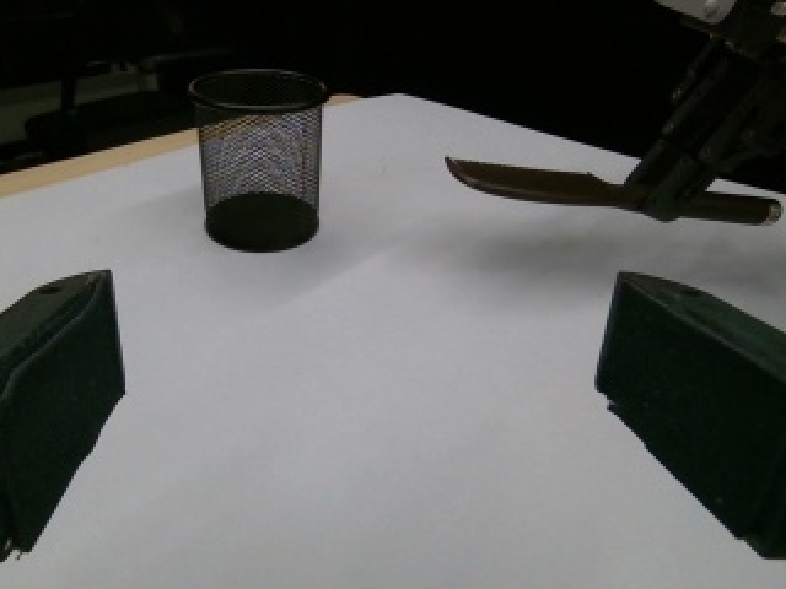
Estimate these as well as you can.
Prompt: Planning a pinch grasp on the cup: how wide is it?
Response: 3.1 in

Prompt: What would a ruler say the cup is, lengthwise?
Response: 4.9 in

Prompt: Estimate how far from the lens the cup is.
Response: 12.9 in

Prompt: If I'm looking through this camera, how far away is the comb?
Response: 12.7 in

